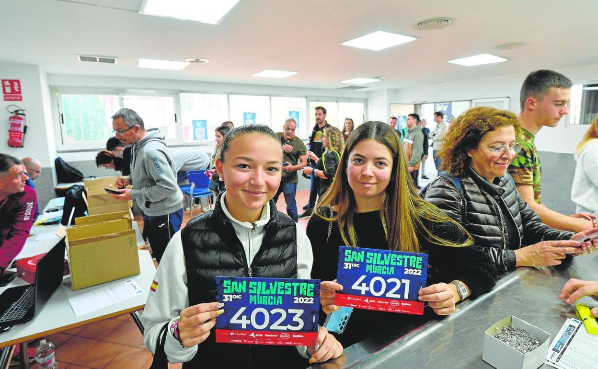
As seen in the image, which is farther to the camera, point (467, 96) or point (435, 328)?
point (467, 96)

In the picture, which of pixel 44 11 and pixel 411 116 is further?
pixel 411 116

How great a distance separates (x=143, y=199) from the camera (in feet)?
8.43

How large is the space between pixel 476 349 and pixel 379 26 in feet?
10.4

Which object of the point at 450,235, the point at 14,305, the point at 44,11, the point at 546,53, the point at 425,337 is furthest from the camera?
the point at 546,53

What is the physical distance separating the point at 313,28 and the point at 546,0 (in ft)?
6.68

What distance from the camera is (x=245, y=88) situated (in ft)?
26.8

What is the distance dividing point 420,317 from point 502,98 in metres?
8.44

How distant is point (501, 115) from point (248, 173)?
4.07 ft

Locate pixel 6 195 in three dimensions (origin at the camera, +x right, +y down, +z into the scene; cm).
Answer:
(-214, 8, 223)

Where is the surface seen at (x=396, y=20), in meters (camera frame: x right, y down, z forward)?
(0.97, -1.62, 3.03)

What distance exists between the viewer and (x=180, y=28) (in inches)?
123

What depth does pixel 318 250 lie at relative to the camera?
1.22 m

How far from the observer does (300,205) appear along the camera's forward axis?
22.0ft

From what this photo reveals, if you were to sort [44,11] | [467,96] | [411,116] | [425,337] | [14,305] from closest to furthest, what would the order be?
[425,337], [14,305], [44,11], [411,116], [467,96]

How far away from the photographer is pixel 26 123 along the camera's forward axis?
5.07 m

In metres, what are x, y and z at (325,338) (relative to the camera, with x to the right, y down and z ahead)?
(0.08, 0.44, 0.88)

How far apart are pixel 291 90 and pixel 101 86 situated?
4.74m

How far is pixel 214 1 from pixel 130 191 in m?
1.75

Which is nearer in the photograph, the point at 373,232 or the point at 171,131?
the point at 373,232

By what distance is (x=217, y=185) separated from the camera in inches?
154

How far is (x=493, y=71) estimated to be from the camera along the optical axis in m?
6.68

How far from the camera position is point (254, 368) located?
1005mm
